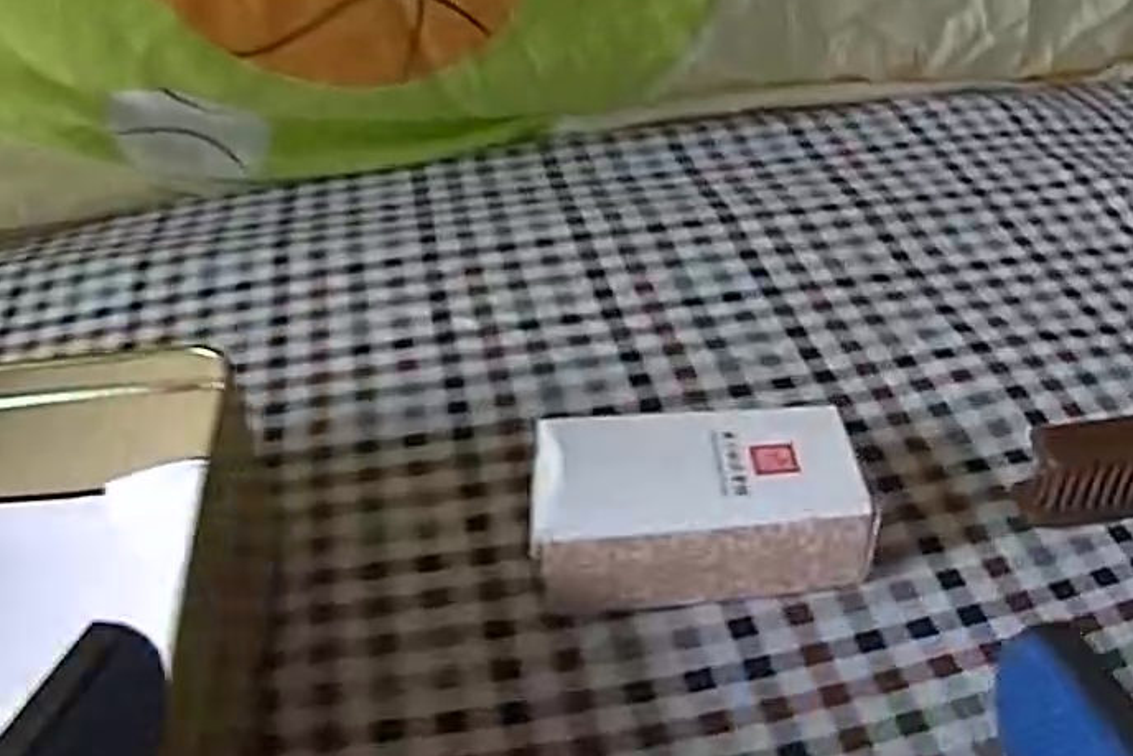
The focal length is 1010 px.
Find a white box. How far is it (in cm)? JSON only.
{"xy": [748, 499], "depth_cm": 22.1}
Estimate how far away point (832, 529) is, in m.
0.218
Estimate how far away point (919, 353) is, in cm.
30.4
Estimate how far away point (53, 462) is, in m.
0.246
